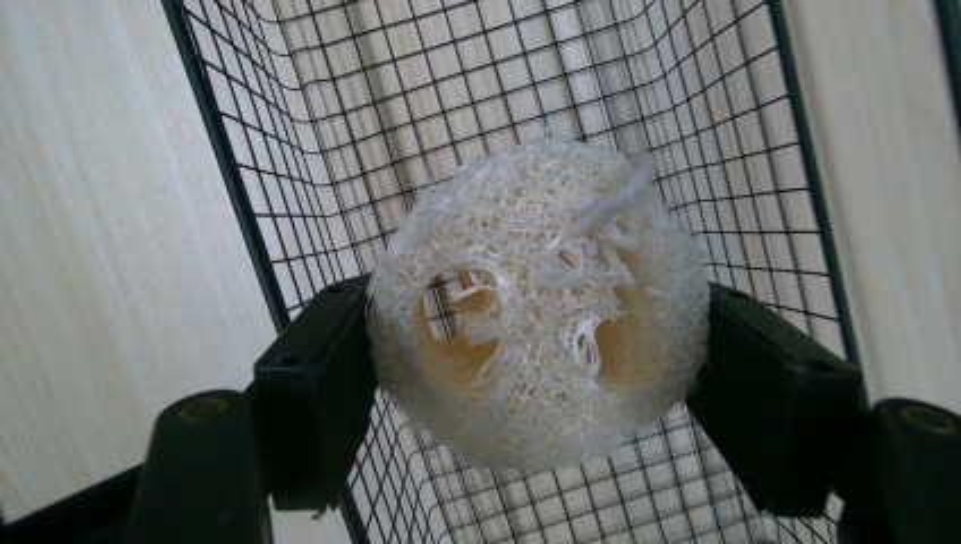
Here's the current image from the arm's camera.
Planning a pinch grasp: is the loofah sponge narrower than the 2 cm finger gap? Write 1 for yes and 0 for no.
0

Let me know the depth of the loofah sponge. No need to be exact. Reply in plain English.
The depth of the loofah sponge is 8 cm.

